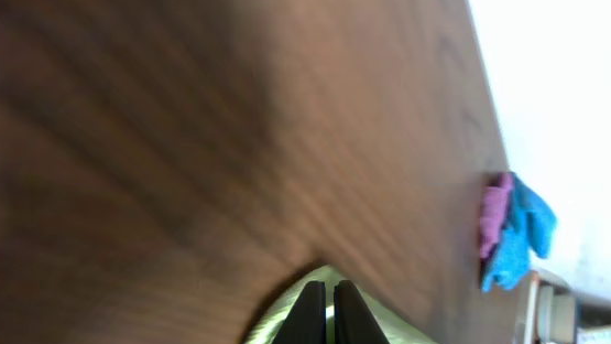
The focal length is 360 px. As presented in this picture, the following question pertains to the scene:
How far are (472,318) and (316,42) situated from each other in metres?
0.468

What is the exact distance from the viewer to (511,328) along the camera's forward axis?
30.90 inches

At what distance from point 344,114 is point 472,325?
0.436 metres

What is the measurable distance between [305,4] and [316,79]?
0.114ft

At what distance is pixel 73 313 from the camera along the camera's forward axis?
10.1cm

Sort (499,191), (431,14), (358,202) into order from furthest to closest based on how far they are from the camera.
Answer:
(499,191) > (431,14) > (358,202)

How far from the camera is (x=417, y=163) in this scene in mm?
291

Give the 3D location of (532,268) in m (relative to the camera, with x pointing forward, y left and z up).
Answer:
(1.123, -0.741, -0.315)

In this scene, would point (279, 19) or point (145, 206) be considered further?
point (279, 19)

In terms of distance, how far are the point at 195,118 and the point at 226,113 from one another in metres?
0.014

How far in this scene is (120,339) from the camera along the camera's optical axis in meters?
0.112

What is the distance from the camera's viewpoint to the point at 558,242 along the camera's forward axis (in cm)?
89.2

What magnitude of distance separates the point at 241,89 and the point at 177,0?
3.8cm

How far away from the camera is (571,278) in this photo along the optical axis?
1073mm

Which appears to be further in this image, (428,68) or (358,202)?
(428,68)

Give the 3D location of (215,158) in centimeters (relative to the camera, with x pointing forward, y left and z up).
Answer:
(13.5, 3.3, 0.5)

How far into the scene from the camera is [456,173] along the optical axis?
37.6cm

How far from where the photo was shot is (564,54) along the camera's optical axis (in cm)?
42.3

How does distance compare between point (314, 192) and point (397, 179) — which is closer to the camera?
point (314, 192)

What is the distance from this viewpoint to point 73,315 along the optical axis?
0.101 metres

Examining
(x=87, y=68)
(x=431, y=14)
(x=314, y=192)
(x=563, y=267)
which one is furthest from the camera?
(x=563, y=267)

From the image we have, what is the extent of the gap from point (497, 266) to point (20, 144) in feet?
1.696

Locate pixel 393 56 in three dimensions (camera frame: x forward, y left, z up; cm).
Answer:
(24.3, -6.1, 7.9)
